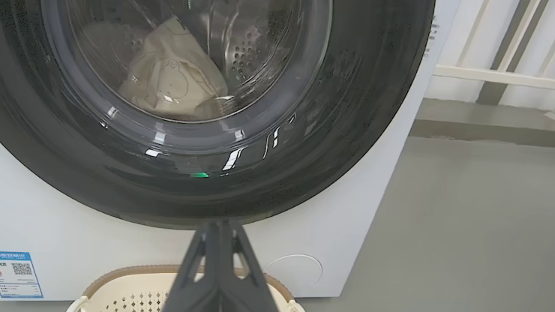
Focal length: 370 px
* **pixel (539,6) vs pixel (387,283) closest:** Pixel (387,283)
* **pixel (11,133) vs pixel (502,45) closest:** Pixel (11,133)
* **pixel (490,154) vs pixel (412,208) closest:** Pixel (412,208)
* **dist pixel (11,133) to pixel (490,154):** 148.6 cm
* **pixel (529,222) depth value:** 102.4 cm
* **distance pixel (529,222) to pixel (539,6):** 85.7 cm
